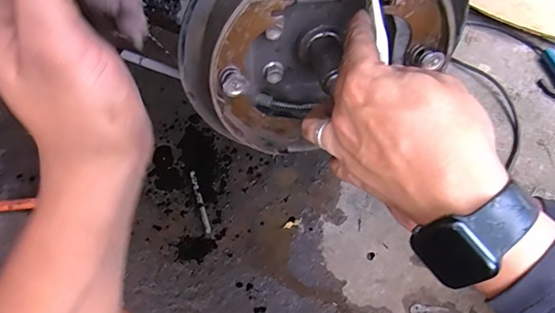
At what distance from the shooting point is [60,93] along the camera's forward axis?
0.166 metres

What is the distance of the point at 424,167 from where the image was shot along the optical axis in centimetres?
22.8

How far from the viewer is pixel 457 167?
21.7 centimetres

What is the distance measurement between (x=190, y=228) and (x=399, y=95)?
2.113 ft

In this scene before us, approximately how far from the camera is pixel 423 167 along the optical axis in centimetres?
22.8

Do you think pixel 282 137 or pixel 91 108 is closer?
pixel 91 108

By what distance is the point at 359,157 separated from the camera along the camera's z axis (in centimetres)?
26.4

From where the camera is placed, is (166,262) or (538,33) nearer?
(166,262)

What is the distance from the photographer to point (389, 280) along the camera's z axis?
0.745 m

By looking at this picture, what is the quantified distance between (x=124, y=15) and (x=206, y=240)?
64.0 cm

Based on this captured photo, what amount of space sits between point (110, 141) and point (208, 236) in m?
0.643

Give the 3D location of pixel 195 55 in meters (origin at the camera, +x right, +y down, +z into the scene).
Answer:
(-0.064, -0.078, 0.332)

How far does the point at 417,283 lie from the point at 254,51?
22.03 inches

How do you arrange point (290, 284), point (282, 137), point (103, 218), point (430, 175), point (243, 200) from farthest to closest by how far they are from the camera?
point (243, 200), point (290, 284), point (282, 137), point (430, 175), point (103, 218)

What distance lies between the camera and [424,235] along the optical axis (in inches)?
8.92

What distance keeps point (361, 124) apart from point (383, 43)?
0.300ft

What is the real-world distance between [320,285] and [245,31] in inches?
21.62

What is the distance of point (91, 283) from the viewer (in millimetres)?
206

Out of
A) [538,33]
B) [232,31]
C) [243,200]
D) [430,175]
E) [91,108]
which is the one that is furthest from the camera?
[538,33]

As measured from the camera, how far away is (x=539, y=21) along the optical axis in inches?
43.87

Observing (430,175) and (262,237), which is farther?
(262,237)

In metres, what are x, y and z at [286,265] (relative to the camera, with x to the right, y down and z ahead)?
(0.016, 0.196, 0.764)

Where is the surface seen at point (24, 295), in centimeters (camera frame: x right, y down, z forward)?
(-11.6, 6.4, 19.6)
